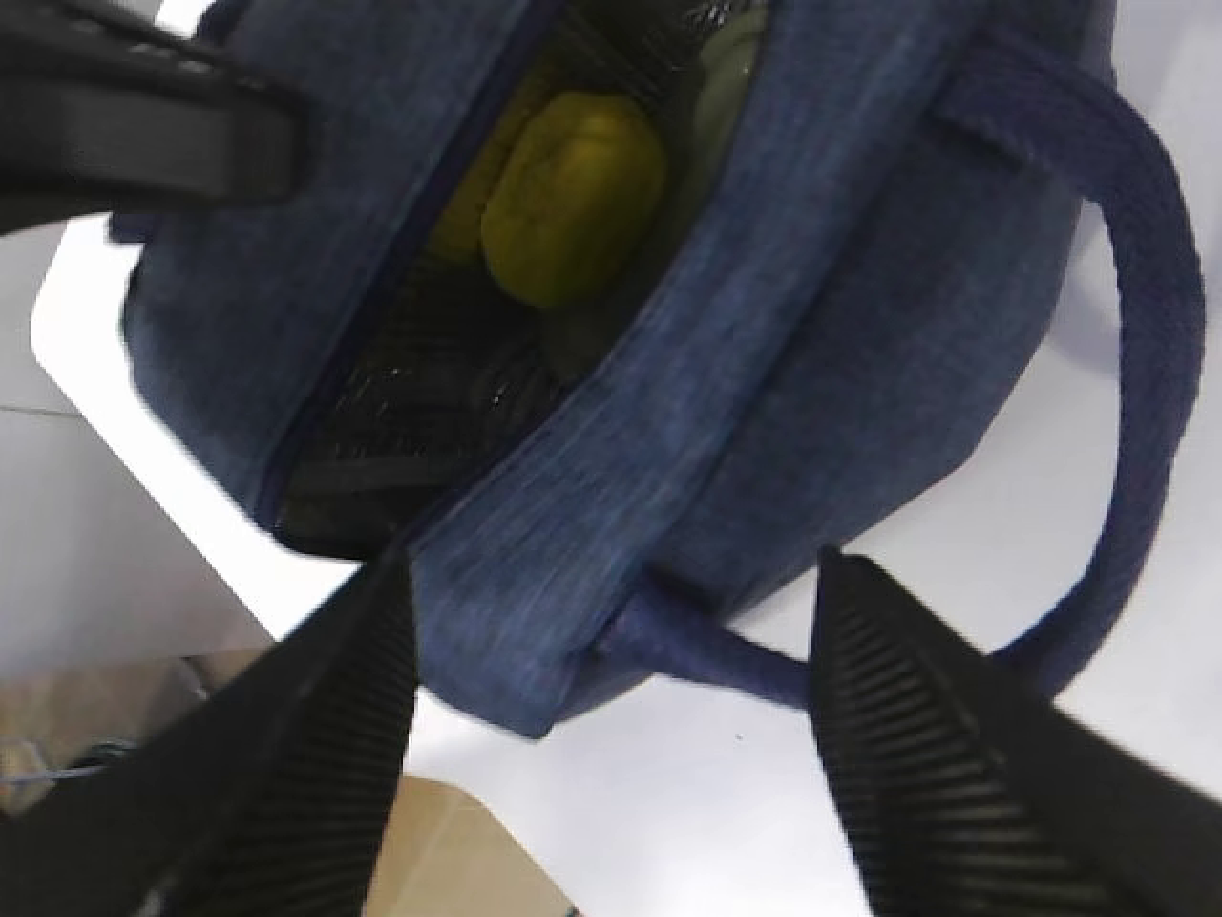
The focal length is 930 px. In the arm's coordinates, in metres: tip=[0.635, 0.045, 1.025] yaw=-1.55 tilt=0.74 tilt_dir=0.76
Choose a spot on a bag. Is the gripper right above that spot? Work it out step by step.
Bag: at (816, 344)
Spot straight below the gripper: (940, 556)
Error right in the picture ≈ 0.010 m (as if seen from straight overhead; perspective puts the point's pixel left of the landing spot)
Error up in the picture ≈ 0.044 m
Picture right, in the arm's axes = (cos(yaw), sin(yaw)) = (cos(-1.55), sin(-1.55)) = (0.021, -1.000)
Picture up, in the arm's axes = (-sin(yaw), cos(yaw)) = (1.000, 0.021)
Move = error right × picture right + error up × picture up = 0.010 × (0.021, -1.000) + 0.044 × (1.000, 0.021) = (0.044, -0.009) m
New position = tip + move = (0.635, 0.045) + (0.044, -0.009) = (0.679, 0.036) m
Length of the move = √(0.044² + (-0.009)²) = 0.045 m
Lined up (within 0.02 m)? 0.045 ≥ 0.02, so no
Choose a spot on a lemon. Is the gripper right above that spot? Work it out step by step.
Lemon: at (575, 201)
Spot straight below the gripper: (940, 556)
Error right in the picture ≈ -0.081 m
Error up in the picture ≈ 0.106 m
Picture right, in the arm's axes = (cos(yaw), sin(yaw)) = (cos(-1.55), sin(-1.55)) = (0.021, -1.000)
Picture up, in the arm's axes = (-sin(yaw), cos(yaw)) = (1.000, 0.021)
Move = error right × picture right + error up × picture up = -0.081 × (0.021, -1.000) + 0.106 × (1.000, 0.021) = (0.104, 0.083) m
New position = tip + move = (0.635, 0.045) + (0.104, 0.083) = (0.739, 0.128) m
Length of the move = √(0.104² + 0.083²) = 0.133 m
Lined up (within 0.02 m)? 0.133 ≥ 0.02, so no
